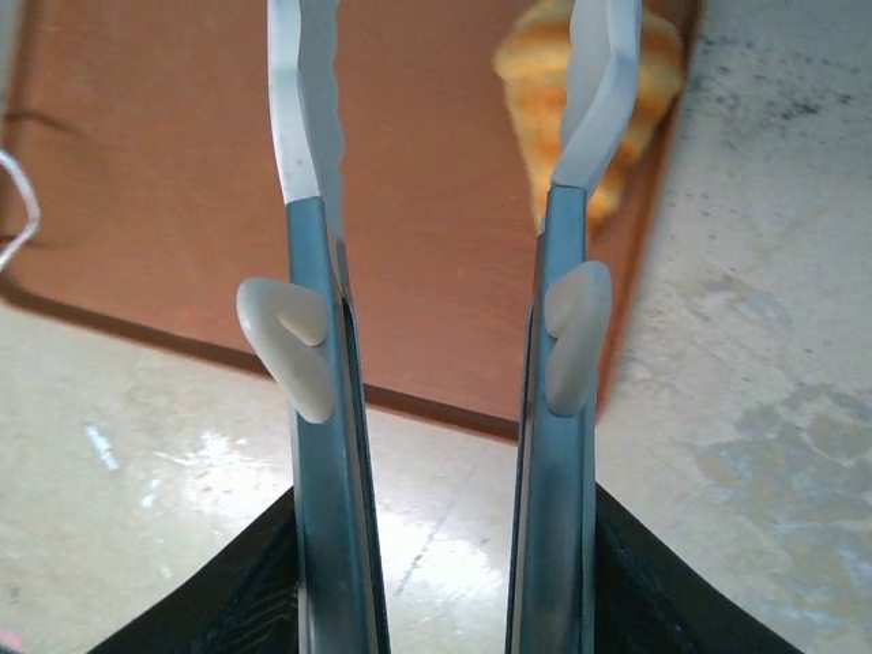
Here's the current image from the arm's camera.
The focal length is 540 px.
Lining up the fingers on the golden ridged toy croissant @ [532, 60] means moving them 37 millimeters right and 67 millimeters up.
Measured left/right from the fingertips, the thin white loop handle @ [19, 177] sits 264 millimeters left.
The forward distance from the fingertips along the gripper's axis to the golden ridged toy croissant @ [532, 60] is 188 millimeters.
